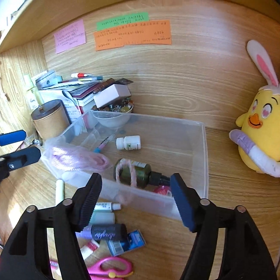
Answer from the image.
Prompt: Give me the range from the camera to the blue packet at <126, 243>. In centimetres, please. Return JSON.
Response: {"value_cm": 14.0}

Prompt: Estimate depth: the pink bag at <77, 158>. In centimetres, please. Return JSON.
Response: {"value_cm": 15.2}

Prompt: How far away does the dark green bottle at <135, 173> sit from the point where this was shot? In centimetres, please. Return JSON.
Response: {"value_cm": 18.7}

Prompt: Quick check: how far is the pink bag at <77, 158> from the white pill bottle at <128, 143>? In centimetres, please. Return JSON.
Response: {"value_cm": 13.0}

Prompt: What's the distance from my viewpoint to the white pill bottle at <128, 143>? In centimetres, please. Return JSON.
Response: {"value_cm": 26.9}

